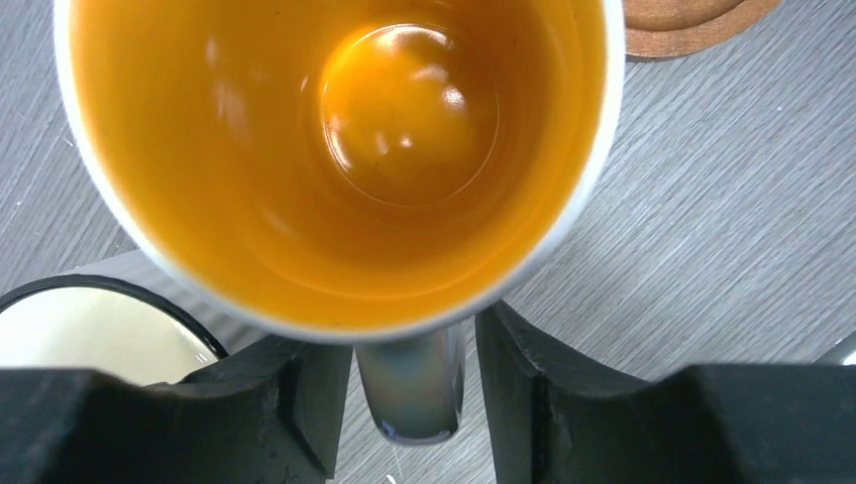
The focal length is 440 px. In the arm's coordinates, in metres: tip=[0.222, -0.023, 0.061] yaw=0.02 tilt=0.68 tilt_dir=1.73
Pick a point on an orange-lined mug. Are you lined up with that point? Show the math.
Orange-lined mug: pixel (343, 148)
Spot straight below the gripper: (428, 263)
Gap right in the picture ≈ -0.031 m
Gap up in the picture ≈ 0.051 m
Picture right, in the arm's axes = (cos(yaw), sin(yaw)) = (cos(0.02), sin(0.02)) = (1.000, 0.020)
Picture up, in the arm's axes = (-sin(yaw), cos(yaw)) = (-0.020, 1.000)
Move = gap right × picture right + gap up × picture up = -0.031 × (1.000, 0.020) + 0.051 × (-0.020, 1.000) = (-0.032, 0.050) m
Target = tip + move = (0.222, -0.023) + (-0.032, 0.050) = (0.190, 0.027) m
Length of the move = √((-0.032)² + 0.050²) = 0.059 m
Lined up (within 0.02 m)? 0.059 ≥ 0.02, so no
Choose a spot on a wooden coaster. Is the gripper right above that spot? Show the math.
Wooden coaster: pixel (675, 27)
Spot straight below the gripper: (428, 263)
Gap right in the picture ≈ 0.096 m
Gap up in the picture ≈ 0.097 m
Picture right, in the arm's axes = (cos(yaw), sin(yaw)) = (cos(0.02), sin(0.02)) = (1.000, 0.020)
Picture up, in the arm's axes = (-sin(yaw), cos(yaw)) = (-0.020, 1.000)
Move = gap right × picture right + gap up × picture up = 0.096 × (1.000, 0.020) + 0.097 × (-0.020, 1.000) = (0.094, 0.099) m
Target = tip + move = (0.222, -0.023) + (0.094, 0.099) = (0.316, 0.076) m
Length of the move = √(0.094² + 0.099²) = 0.137 m
Lined up (within 0.02 m)? 0.137 ≥ 0.02, so no
